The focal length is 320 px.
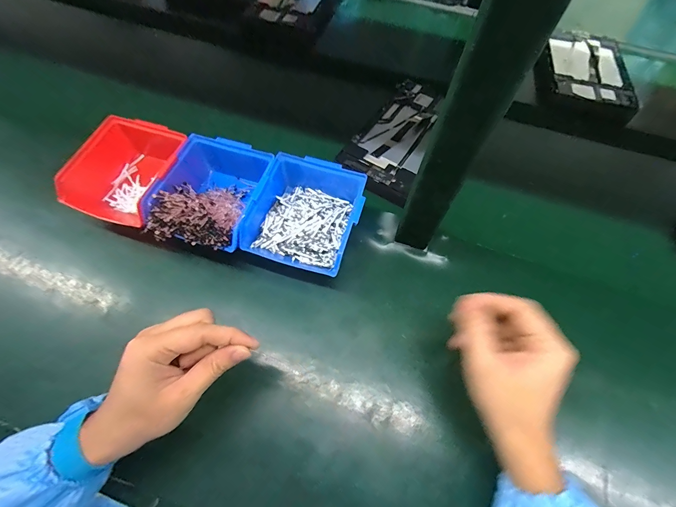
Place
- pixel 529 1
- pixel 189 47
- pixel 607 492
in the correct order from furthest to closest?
pixel 189 47 → pixel 607 492 → pixel 529 1

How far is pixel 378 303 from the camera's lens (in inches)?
15.41

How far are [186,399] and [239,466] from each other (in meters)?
0.115

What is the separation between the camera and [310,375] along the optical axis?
343 millimetres

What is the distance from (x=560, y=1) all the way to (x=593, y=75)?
23.18 inches

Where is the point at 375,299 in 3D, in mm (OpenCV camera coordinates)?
(46, 57, 394)

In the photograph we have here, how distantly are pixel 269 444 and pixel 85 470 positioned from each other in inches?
5.81

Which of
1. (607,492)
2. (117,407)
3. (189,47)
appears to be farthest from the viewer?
(189,47)

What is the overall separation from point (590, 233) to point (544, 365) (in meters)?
0.332

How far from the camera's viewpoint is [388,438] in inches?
12.65

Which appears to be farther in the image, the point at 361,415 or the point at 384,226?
the point at 384,226

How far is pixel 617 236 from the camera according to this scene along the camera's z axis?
0.465m

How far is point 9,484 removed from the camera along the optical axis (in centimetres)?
22.2

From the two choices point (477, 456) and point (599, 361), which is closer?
point (477, 456)

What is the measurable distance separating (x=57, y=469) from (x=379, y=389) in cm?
27.3

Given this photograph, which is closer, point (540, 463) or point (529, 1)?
point (529, 1)

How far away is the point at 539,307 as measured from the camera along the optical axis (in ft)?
0.905

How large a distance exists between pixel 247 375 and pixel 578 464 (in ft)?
1.152

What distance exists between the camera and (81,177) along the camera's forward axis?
1.337 feet

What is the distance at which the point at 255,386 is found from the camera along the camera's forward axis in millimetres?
342

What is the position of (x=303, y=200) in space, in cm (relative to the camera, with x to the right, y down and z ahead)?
(-4.6, -7.2, 43.1)

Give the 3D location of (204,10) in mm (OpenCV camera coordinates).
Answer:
(-311, -564, 735)

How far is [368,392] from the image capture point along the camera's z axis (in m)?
0.340
